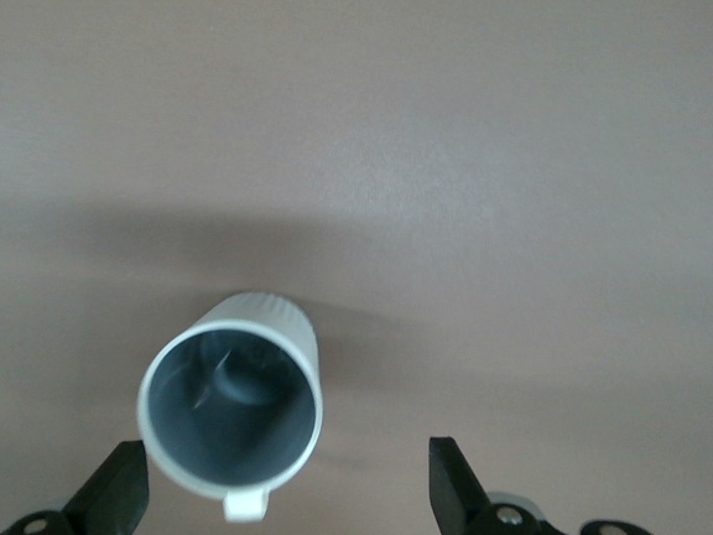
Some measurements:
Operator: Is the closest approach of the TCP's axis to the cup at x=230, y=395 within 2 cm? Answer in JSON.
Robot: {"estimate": false}
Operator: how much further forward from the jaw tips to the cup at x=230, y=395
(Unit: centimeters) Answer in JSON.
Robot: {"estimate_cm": 11.9}
